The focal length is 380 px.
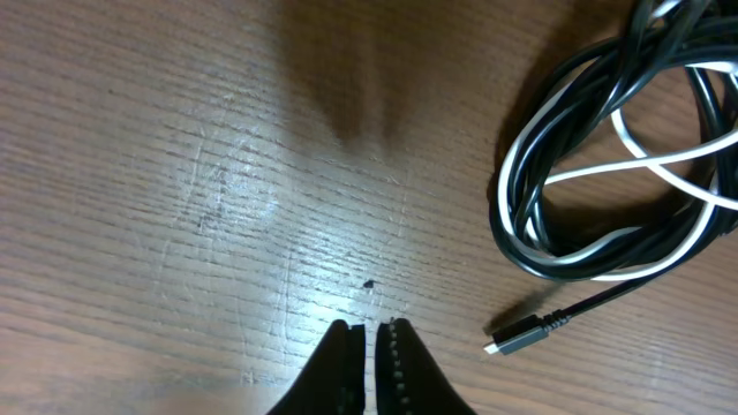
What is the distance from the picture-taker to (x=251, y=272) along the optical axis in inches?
5.70

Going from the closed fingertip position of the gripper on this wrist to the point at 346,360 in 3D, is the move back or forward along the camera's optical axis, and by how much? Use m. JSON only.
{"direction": "back", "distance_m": 0.020}

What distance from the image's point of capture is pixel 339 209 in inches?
5.39

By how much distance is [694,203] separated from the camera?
0.443 feet

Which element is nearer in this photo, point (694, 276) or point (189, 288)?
point (189, 288)

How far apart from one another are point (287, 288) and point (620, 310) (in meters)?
0.15

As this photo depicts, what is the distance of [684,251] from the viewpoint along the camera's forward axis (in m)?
0.13

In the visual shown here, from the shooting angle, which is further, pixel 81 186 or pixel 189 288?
pixel 189 288

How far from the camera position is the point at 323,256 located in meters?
0.14

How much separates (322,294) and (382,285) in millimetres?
25

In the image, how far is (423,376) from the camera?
0.07m

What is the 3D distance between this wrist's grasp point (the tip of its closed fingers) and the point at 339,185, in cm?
5.7

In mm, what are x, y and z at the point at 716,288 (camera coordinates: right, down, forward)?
(159, 37, 171)

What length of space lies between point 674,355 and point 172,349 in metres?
0.24

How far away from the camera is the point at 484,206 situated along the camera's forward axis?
142mm

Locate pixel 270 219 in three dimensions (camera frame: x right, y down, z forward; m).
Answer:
(-0.037, 0.004, 0.136)

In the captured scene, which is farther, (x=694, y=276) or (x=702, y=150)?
(x=694, y=276)

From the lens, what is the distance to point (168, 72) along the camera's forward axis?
0.11 metres

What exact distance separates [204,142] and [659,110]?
6.22 inches

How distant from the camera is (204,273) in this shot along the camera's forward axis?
14.3 centimetres

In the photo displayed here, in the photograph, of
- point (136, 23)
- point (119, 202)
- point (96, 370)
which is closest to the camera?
point (136, 23)

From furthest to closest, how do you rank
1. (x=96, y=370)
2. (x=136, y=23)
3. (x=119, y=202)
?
(x=96, y=370)
(x=119, y=202)
(x=136, y=23)

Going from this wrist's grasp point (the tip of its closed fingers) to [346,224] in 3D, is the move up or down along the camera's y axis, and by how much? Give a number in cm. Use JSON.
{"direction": "up", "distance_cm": 2.8}

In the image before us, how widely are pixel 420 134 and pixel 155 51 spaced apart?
0.281 ft

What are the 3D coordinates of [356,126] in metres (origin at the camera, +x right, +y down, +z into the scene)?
(-0.005, -0.027, 0.125)

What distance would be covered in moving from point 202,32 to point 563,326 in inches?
7.29

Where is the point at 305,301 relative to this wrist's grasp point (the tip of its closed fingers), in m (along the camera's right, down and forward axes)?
(-0.026, 0.005, 0.057)
